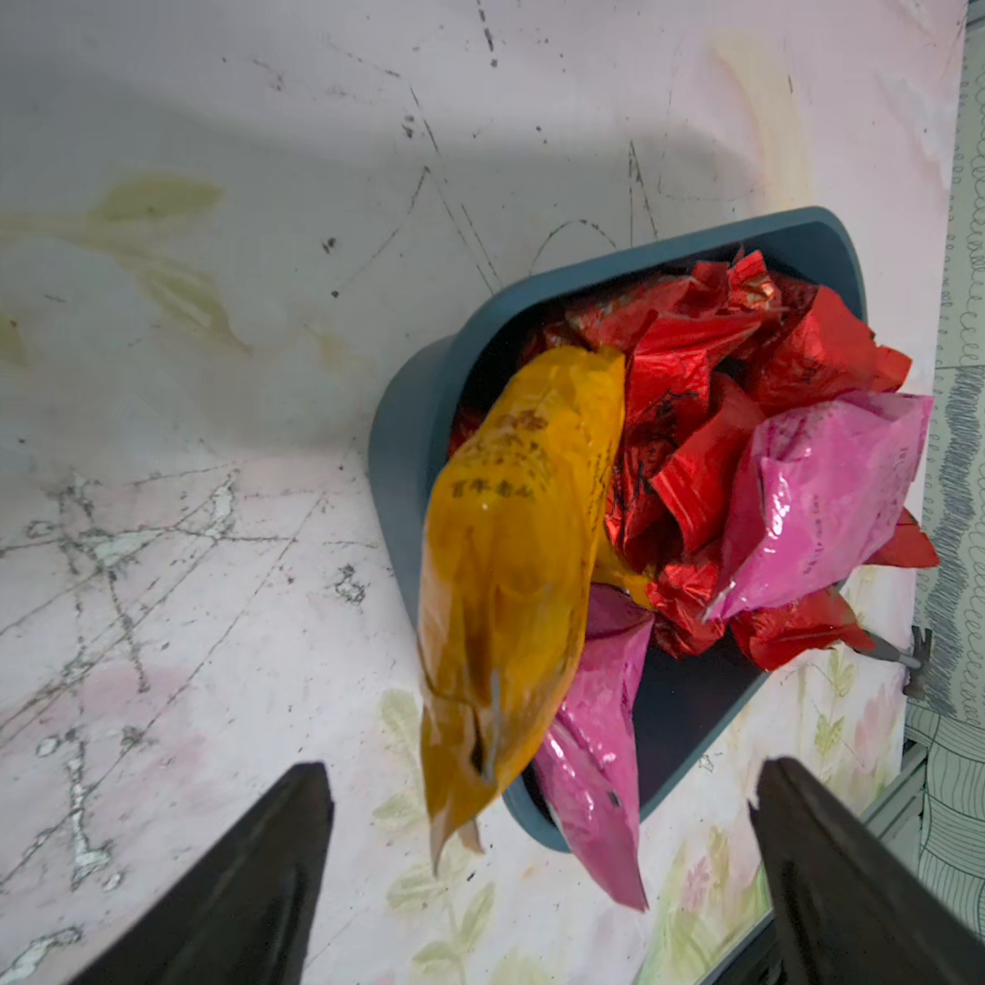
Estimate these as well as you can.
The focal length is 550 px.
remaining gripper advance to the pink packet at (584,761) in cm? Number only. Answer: 2.9
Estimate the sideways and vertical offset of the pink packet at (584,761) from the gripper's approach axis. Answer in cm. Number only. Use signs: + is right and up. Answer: 1.0, -3.1
